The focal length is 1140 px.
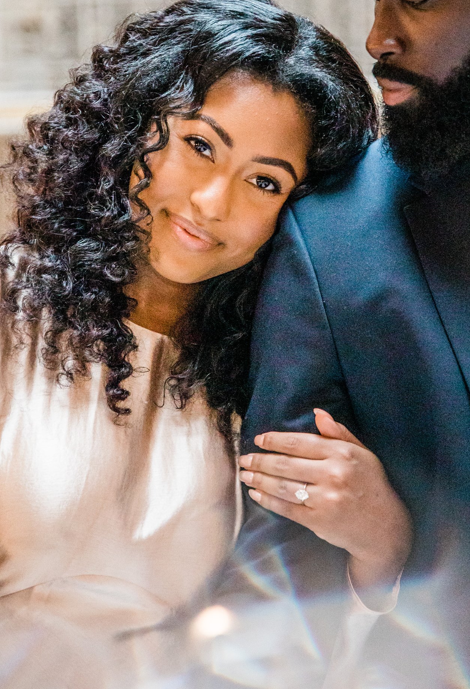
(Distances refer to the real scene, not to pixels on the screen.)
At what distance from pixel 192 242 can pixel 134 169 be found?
0.13 meters

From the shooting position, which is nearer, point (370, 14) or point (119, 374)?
point (119, 374)

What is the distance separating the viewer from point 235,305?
154cm

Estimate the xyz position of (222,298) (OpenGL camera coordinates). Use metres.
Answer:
(-0.02, 0.06, -1.55)

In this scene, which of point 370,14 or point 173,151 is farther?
point 370,14

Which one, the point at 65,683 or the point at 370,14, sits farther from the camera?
the point at 370,14

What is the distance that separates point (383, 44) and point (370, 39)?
0.03 meters

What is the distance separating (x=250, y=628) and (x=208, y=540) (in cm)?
12

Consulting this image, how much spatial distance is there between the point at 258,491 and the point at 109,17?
7.10 metres

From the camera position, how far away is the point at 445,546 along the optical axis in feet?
4.31

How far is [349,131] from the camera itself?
147 centimetres

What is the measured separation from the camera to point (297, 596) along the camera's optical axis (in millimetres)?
1411

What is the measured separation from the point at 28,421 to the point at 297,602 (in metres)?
0.40

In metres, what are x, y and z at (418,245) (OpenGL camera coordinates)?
(0.22, 0.12, -1.36)

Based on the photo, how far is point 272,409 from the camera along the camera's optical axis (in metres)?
1.35

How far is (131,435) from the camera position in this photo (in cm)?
150

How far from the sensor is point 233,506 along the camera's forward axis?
4.96 ft

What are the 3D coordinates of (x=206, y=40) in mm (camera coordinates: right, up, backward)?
(-37, 388, -1435)

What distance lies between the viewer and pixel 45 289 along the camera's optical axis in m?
1.46

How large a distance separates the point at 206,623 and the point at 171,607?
5 centimetres

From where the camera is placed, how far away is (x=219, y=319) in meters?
1.55
